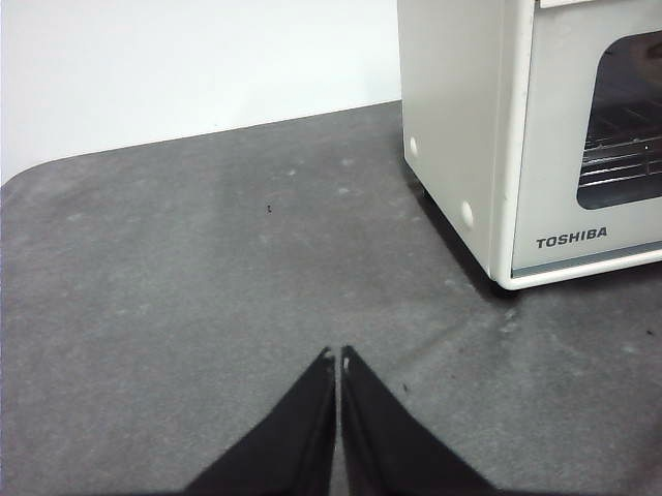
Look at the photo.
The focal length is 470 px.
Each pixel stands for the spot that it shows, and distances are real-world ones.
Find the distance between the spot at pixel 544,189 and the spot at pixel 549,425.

roughly 11.8 cm

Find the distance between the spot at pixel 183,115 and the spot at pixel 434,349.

roughly 55.2 cm

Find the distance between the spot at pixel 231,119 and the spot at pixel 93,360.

roughly 46.5 cm

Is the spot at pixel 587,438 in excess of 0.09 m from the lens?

yes

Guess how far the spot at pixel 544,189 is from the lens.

roughly 24.5 cm

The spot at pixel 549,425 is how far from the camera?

roughly 23.1 cm

